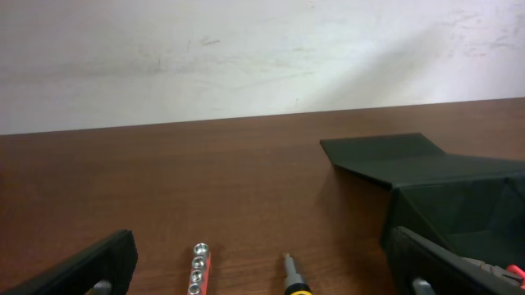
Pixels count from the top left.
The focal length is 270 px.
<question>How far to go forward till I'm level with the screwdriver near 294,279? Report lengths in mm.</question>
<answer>Roughly 94 mm.</answer>
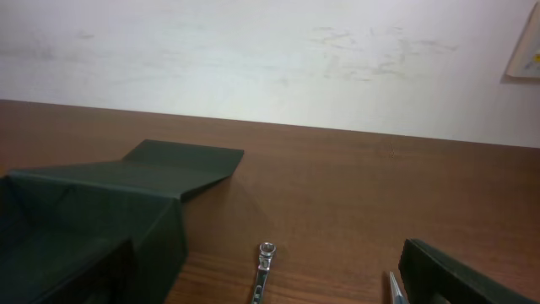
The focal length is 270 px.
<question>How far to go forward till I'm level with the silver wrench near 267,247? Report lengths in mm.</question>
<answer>Roughly 173 mm.</answer>
